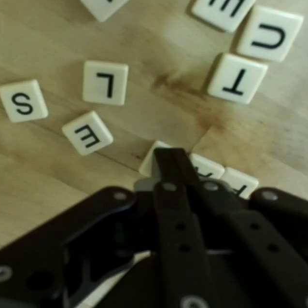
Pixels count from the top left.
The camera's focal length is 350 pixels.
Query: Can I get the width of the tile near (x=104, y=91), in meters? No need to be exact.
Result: It's about 0.02 meters across.
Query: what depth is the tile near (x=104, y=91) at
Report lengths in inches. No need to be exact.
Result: 6 inches or so.
